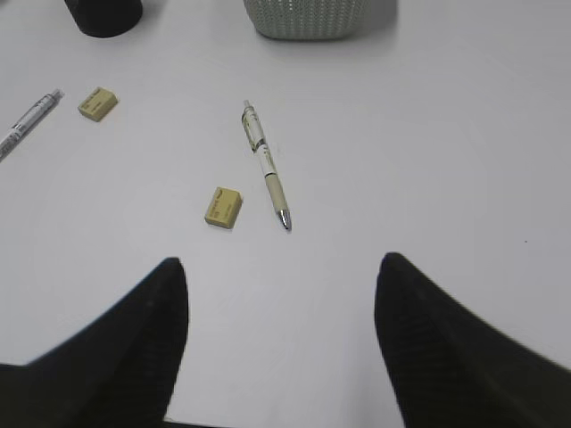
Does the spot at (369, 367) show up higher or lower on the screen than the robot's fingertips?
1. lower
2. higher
1. lower
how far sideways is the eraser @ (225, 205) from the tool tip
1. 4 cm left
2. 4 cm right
1. 4 cm left
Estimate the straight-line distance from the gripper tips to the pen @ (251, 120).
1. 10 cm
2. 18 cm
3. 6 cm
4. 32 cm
4. 32 cm
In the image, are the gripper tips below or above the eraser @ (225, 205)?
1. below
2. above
1. below
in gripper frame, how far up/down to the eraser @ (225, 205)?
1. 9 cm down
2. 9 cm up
1. 9 cm down
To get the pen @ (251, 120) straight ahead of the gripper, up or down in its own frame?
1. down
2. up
1. down
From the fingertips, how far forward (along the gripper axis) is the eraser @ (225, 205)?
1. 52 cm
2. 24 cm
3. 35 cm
2. 24 cm
